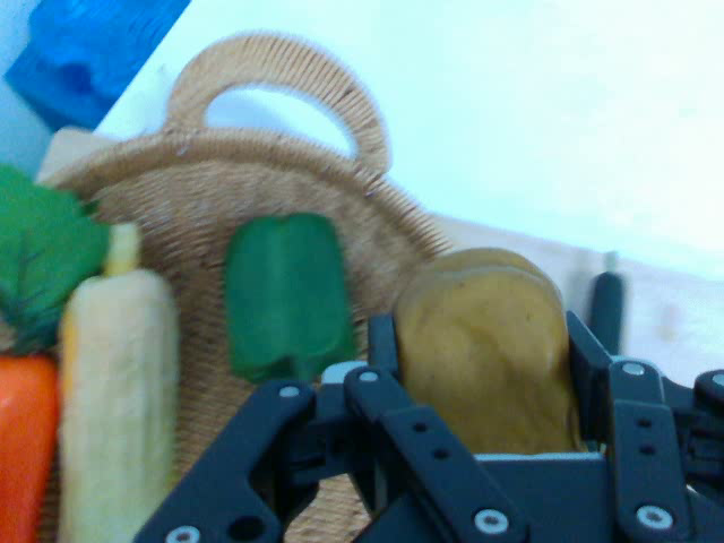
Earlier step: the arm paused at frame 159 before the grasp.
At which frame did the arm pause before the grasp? The arm paused at frame 159.
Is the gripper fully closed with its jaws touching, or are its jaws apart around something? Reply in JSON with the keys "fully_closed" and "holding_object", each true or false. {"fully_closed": false, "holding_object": true}
The point at [327, 89] farther than the point at [412, 299] by? Answer in centimetres. 12.3 centimetres.
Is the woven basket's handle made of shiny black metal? No, the basket's handle is tan and woven or wrapped in a fibre-like material.
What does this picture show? A black robot gripper holds a rounded yellow-brown object near a woven basket containing a green pepper-like item and other toy-like vegetables.
For the log: distance between the point at [327, 89] and the point at [412, 299]? Answer in centimetres. 15.3 centimetres.
